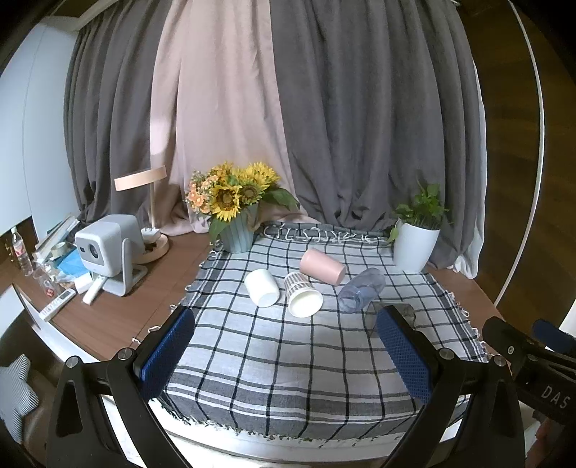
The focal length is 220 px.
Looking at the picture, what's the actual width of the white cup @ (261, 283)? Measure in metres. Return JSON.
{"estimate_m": 0.06}

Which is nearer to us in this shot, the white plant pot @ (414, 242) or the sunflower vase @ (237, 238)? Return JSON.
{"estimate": "white plant pot"}

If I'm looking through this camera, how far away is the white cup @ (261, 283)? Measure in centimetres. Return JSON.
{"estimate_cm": 46}

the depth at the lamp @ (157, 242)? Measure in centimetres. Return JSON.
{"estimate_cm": 67}

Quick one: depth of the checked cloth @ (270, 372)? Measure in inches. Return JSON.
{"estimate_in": 13}

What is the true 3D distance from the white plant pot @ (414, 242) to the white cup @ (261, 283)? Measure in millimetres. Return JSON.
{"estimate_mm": 432}

